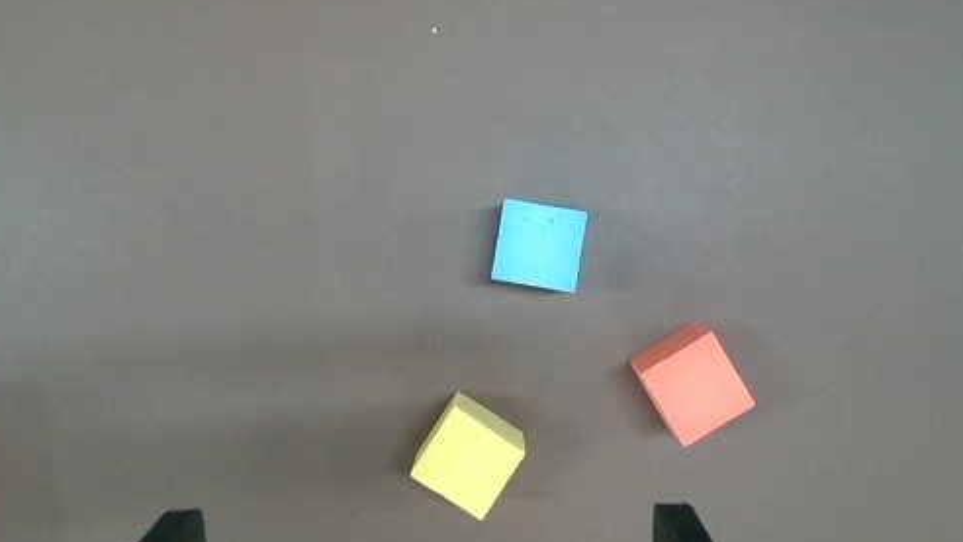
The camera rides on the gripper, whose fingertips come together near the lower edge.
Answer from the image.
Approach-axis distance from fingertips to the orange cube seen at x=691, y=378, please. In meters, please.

Close to 0.376 meters.

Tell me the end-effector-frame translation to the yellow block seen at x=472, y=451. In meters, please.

The hand-frame displacement from the fingertips to the yellow block seen at x=472, y=451 is 0.009 meters right, 0.132 meters down and 0.366 meters forward.

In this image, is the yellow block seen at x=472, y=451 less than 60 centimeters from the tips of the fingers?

Yes.

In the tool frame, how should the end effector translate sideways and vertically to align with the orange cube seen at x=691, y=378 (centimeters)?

The in-plane displacement from the gripper axis to the orange cube seen at x=691, y=378 amounts to 16.7 centimeters right and 8.2 centimeters down.

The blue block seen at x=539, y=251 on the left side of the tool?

No.

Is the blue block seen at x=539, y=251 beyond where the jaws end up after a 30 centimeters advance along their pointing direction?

Yes.

